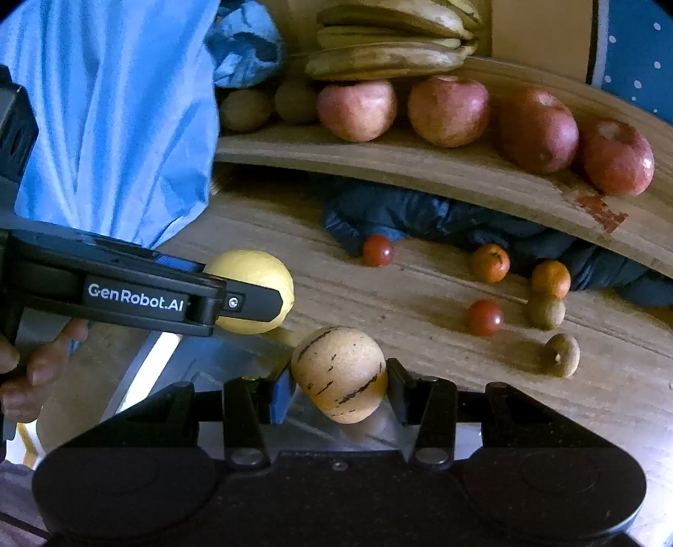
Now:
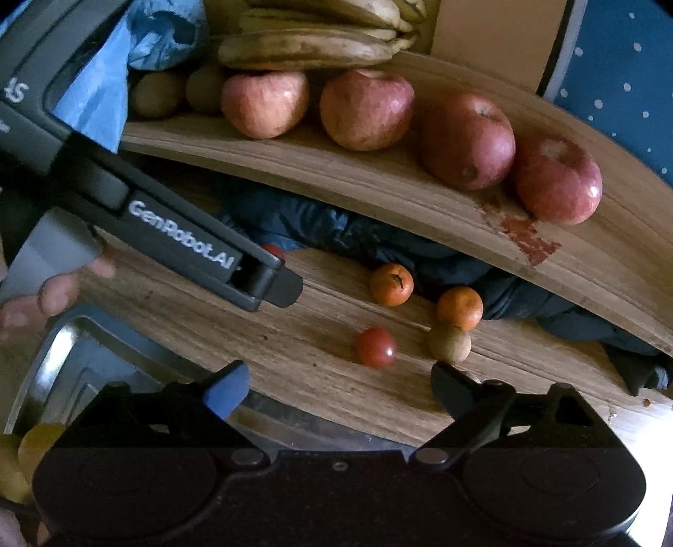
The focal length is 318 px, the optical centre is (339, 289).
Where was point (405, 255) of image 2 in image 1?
[500, 236]
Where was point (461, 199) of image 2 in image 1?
[541, 181]
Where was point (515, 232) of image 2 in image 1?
[589, 206]
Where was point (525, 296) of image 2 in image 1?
[604, 264]
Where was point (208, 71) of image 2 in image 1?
[294, 85]
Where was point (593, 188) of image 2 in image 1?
[646, 160]
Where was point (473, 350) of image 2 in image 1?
[566, 318]
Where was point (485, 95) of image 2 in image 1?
[545, 89]
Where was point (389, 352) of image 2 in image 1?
[495, 322]
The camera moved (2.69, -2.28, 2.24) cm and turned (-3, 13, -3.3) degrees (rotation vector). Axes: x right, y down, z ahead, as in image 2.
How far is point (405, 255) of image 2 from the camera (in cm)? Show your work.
In image 1: (500, 236)
Lens distortion: too large to triangulate
Depth ≈ 21.1 cm
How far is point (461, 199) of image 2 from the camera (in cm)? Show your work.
In image 1: (541, 181)
Lens distortion: too large to triangulate
Depth ≈ 18.7 cm
